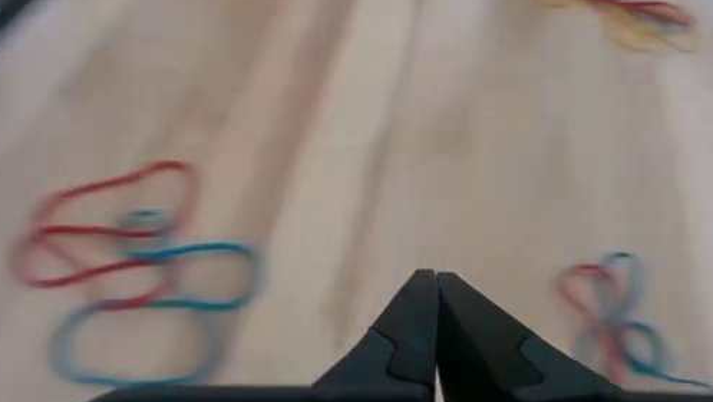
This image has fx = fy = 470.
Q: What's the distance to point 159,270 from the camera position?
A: 22.0 cm.
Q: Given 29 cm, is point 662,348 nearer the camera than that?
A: Yes.
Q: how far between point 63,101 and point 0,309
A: 11.6 cm.
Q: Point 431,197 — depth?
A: 25.5 cm.
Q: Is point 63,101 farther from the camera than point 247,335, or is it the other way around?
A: Point 63,101.
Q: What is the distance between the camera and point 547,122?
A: 29.4 cm.
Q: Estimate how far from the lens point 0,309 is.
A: 20.5 cm.
